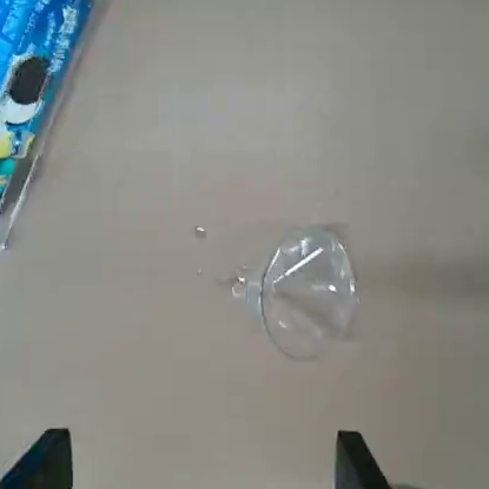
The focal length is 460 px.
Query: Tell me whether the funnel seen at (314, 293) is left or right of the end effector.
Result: right
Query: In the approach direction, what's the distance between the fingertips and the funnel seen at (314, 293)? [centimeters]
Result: 28.7 cm
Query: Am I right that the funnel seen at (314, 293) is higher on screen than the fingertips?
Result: yes
